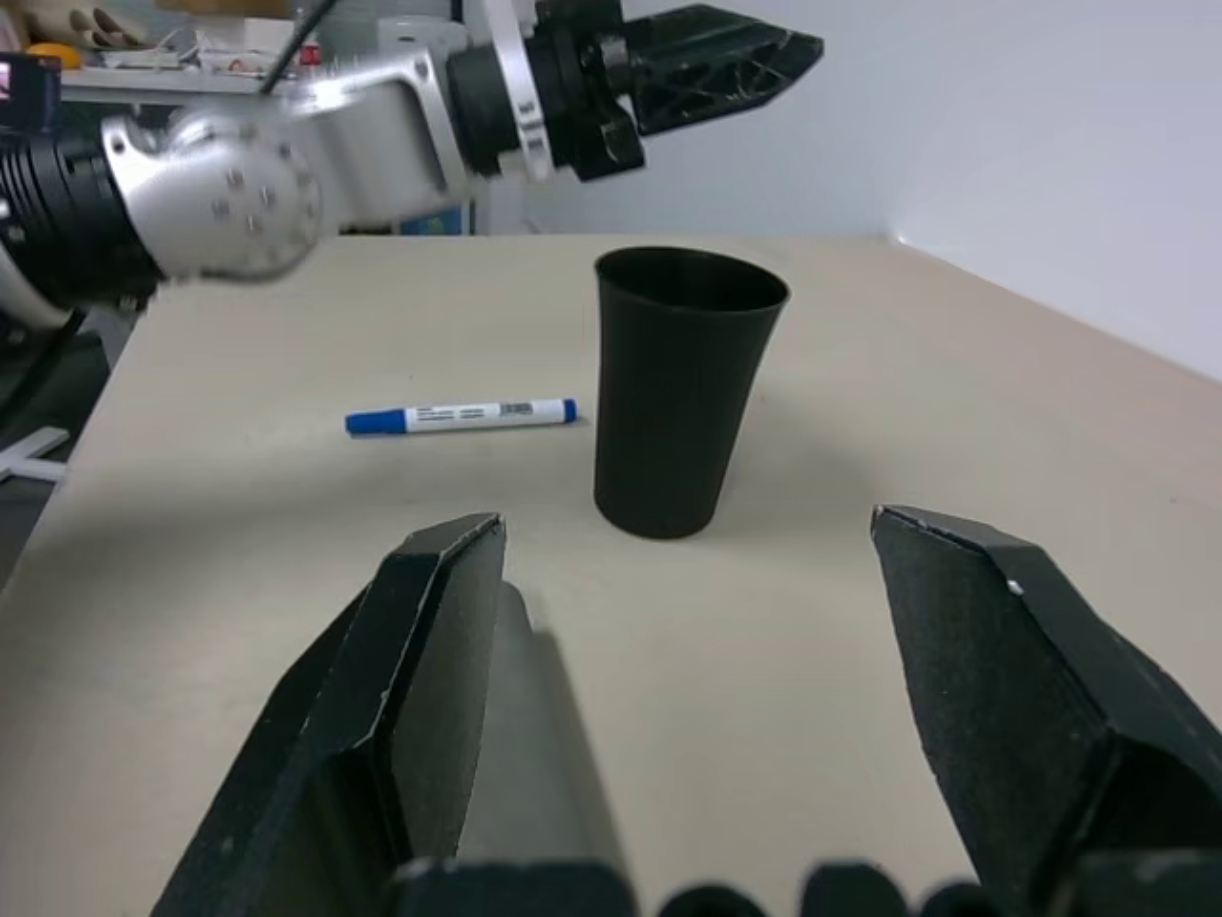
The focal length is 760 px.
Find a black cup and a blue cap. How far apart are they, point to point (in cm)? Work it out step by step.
Black cup: pixel (659, 405), depth ≈ 30.7 cm
Blue cap: pixel (379, 421), depth ≈ 39.2 cm
Gap across the image ≈ 13.9 cm
Depth gap = 39.2 - 30.7 = 8.5 cm
Straight-line distance = sqrt(gap across the image^2 + depth gap^2) = sqrt(13.9^2 + 8.5^2) = 16.3 cm
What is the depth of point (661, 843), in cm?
21.4
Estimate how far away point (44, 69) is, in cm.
24.8
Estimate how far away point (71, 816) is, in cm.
20.6
